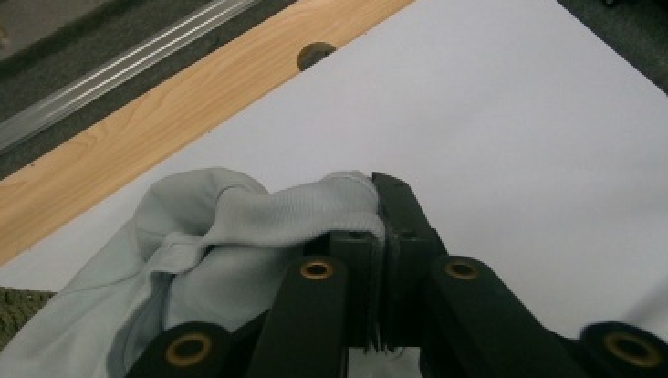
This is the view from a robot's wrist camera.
Locate the table with one point.
(167, 121)
What distance is there between the surface at (0, 196) and the surface at (592, 340)? Roughly is fine.
516 mm
How far does the camera sit from the garment at (285, 220)? Roughly is fine.
101 mm
